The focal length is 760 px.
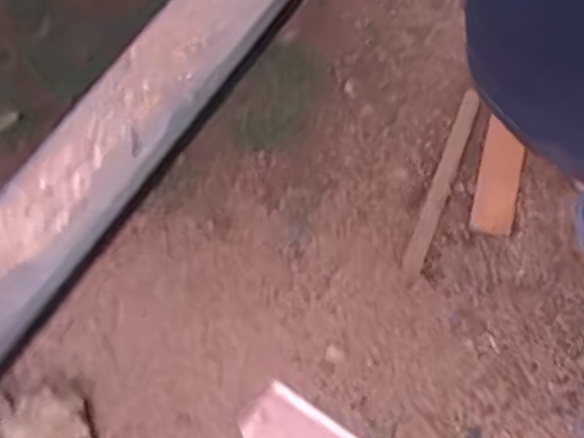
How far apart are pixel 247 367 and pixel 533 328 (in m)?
0.507

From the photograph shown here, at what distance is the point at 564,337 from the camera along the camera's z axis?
50.19 inches

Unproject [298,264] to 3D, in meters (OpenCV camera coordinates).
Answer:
(0.018, 0.084, 1.431)

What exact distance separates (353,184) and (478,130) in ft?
0.889

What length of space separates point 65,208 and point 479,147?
965mm

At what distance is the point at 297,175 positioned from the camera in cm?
150.3

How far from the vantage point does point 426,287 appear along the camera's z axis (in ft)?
4.450

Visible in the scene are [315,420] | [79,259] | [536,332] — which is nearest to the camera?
[315,420]

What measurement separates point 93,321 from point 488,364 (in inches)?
27.54

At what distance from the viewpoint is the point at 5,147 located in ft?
5.309

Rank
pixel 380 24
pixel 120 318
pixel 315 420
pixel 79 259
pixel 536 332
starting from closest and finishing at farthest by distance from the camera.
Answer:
1. pixel 315 420
2. pixel 79 259
3. pixel 536 332
4. pixel 120 318
5. pixel 380 24

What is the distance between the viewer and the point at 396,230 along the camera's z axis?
141.0cm

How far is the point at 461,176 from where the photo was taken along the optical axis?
142.5 cm

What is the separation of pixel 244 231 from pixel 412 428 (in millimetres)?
489

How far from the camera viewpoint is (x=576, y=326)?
1.279 meters

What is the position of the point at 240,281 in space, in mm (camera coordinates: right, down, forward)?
(-86, 114, 1449)

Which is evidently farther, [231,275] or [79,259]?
[231,275]

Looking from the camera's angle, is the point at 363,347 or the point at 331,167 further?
the point at 331,167

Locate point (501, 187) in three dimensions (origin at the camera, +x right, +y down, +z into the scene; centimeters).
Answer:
(40.3, -6.1, 140.9)

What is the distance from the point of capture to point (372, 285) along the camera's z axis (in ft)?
4.528

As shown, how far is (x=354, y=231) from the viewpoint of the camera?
1430 millimetres

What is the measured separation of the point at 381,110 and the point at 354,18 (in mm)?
222

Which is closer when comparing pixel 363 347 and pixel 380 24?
pixel 363 347
